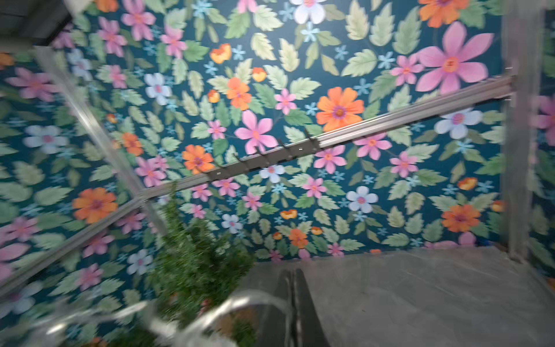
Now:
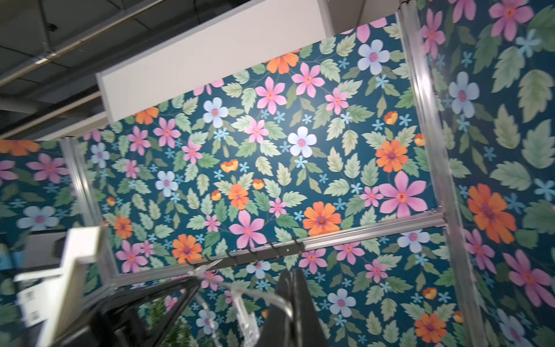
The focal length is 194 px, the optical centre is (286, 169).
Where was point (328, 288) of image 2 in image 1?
[347, 187]
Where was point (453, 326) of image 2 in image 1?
[488, 216]
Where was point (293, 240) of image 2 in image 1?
[306, 138]
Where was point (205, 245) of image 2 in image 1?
[214, 154]
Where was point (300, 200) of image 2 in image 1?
[311, 88]
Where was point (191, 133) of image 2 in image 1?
[165, 13]
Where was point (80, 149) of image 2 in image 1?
[59, 62]
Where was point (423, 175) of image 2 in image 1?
[491, 23]
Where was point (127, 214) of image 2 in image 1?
[131, 130]
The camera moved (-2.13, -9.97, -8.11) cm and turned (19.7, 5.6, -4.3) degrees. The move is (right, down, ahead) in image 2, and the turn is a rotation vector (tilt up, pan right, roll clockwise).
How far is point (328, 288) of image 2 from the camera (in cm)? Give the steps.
Same point in image 1: (347, 187)
Lens distortion: small, but non-square pixels can throw off triangulation
Depth ≈ 61.6 cm
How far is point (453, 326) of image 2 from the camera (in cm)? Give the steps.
Same point in image 1: (488, 216)
Lens distortion: small, but non-square pixels can throw off triangulation
Depth ≈ 55.1 cm
